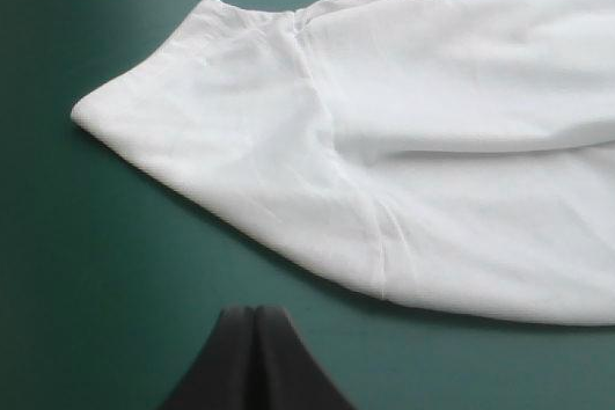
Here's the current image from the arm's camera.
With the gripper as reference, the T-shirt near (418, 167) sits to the right.
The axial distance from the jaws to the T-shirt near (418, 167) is 0.179 m.
